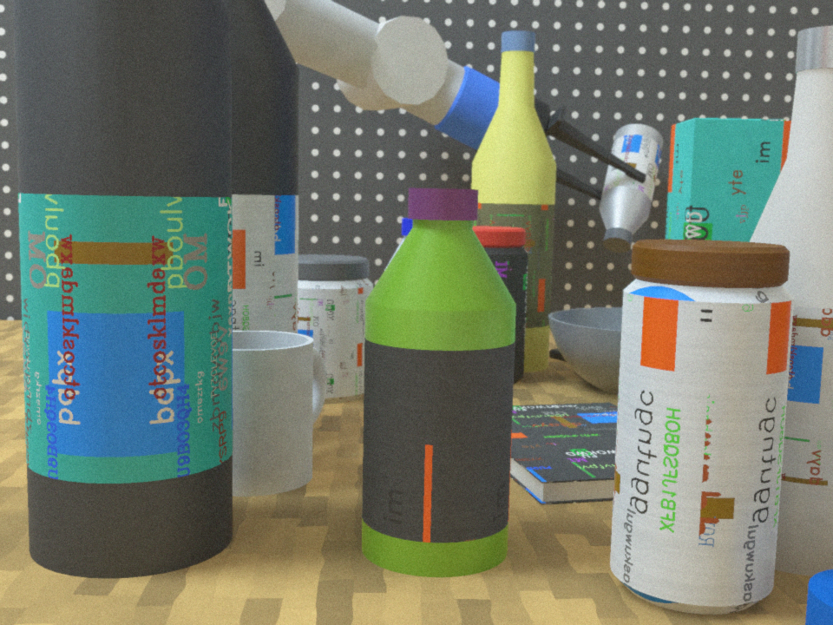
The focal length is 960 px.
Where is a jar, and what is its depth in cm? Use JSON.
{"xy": [701, 423], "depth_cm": 35.6}
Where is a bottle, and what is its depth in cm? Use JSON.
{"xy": [626, 191], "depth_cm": 103.8}
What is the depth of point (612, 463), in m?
0.530
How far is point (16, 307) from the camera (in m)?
1.127
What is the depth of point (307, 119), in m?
1.115
